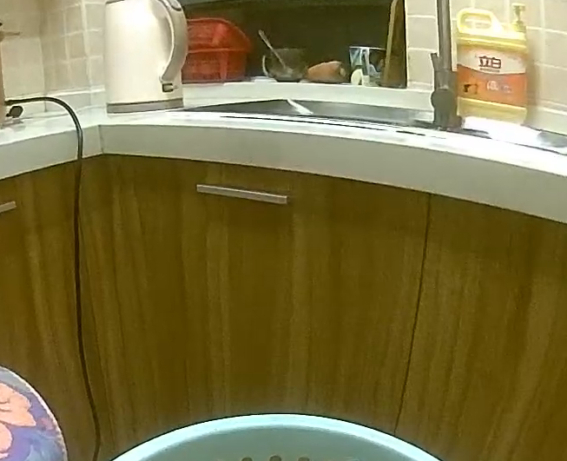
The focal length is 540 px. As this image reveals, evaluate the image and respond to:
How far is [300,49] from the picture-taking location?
51.34 inches

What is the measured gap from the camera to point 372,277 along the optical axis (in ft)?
2.169

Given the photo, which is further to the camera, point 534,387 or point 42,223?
point 42,223

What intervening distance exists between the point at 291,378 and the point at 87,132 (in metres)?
0.487

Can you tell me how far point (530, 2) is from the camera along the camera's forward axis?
3.138ft

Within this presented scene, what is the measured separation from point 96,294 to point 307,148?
0.460 meters

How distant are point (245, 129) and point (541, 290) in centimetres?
40.7

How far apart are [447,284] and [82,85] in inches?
41.89

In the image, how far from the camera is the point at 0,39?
88.1 cm

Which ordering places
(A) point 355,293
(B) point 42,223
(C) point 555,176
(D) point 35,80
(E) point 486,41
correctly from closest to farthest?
(C) point 555,176
(A) point 355,293
(B) point 42,223
(E) point 486,41
(D) point 35,80

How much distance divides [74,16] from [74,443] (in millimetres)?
1034

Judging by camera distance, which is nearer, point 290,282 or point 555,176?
point 555,176

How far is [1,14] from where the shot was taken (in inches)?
46.85

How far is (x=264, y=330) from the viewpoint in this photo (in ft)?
2.525

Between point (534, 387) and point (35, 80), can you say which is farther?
point (35, 80)

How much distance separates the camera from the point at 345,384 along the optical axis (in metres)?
0.720

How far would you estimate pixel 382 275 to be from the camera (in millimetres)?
654

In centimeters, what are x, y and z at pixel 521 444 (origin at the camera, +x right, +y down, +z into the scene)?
(31.6, 24.9, 59.7)

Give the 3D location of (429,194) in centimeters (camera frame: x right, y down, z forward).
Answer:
(16.7, -4.5, 59.9)

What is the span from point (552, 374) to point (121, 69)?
0.899 metres

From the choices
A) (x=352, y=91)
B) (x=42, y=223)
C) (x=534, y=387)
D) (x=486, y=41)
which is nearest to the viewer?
(x=534, y=387)

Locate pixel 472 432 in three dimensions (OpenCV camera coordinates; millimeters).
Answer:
(257, 246, 632)

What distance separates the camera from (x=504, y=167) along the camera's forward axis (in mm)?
532
